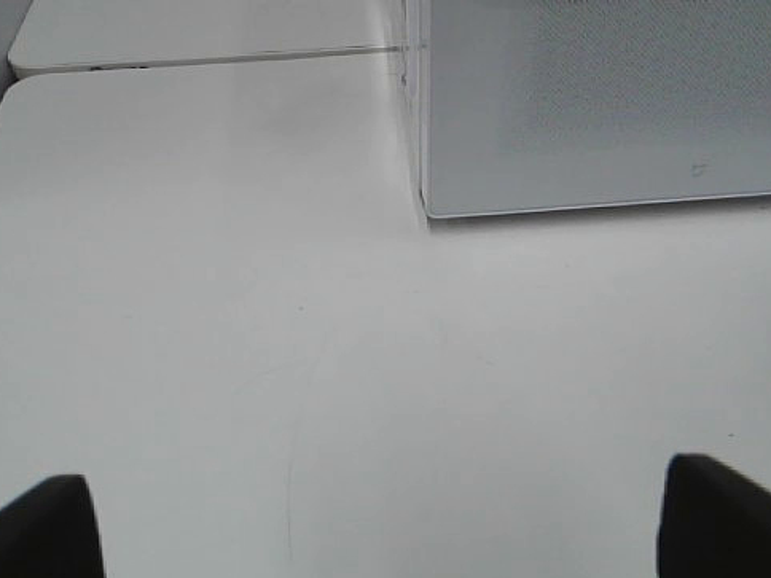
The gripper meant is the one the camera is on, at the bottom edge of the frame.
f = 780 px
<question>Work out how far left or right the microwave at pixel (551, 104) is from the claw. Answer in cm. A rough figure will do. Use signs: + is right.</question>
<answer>+11</answer>
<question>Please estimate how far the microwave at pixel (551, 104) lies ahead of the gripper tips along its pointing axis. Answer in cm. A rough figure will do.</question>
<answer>38</answer>
